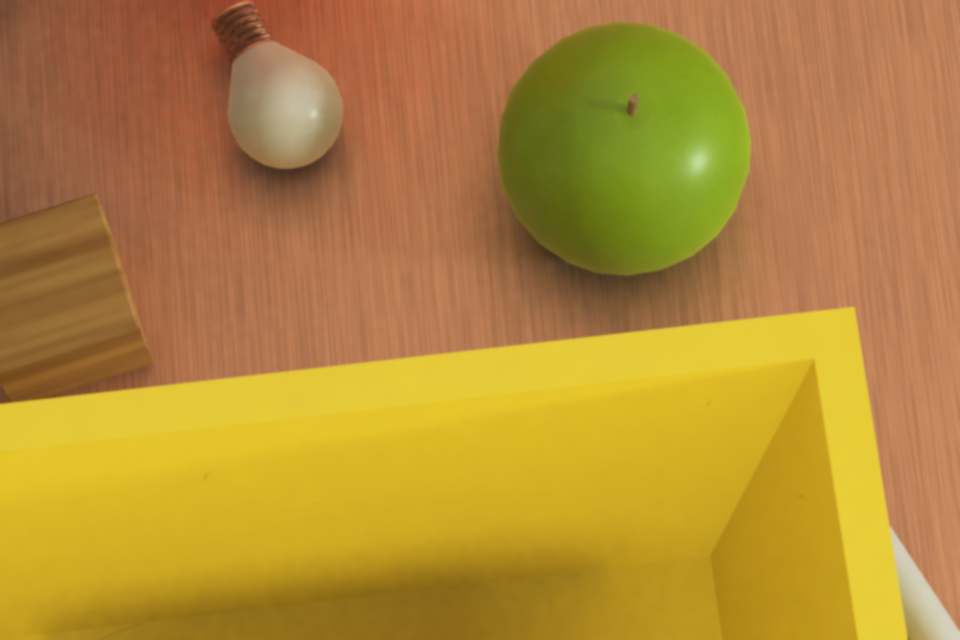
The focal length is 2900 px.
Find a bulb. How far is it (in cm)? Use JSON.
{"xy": [275, 93], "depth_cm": 77.7}
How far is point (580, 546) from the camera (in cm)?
73.8
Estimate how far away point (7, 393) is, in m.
0.769
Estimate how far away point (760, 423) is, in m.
0.619
